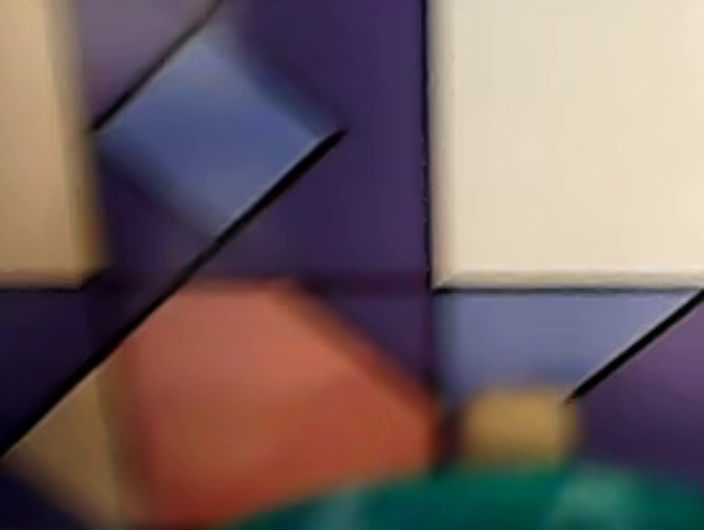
<question>distance camera the spot at pixel (556, 230)
[A] 138 mm
[B] 253 mm</question>
<answer>B</answer>
<question>From where this photo was taken, how far away is the spot at pixel (623, 24)?
[A] 236 mm
[B] 486 mm</question>
<answer>A</answer>
<question>How far does the spot at pixel (641, 186) lie from the point of view of this shot?
[A] 460 mm
[B] 249 mm
[C] 850 mm</question>
<answer>B</answer>
<question>If I'm looking through this camera, how far away is the spot at pixel (579, 88)?
[A] 116 mm
[B] 241 mm
[C] 56 mm</question>
<answer>B</answer>
<question>What distance separates the spot at pixel (545, 194) from the camera?
[A] 168 mm
[B] 250 mm</question>
<answer>B</answer>
<question>Report the depth value at the spot at pixel (486, 158).
[A] 142 mm
[B] 247 mm</question>
<answer>B</answer>
<question>Let me know the depth of the spot at pixel (510, 60).
[A] 143 mm
[B] 239 mm</question>
<answer>B</answer>
<question>From the spot at pixel (641, 186), how far is the spot at pixel (510, 60)?
[A] 167 mm
[B] 29 mm
[C] 51 mm
[D] 93 mm</question>
<answer>B</answer>
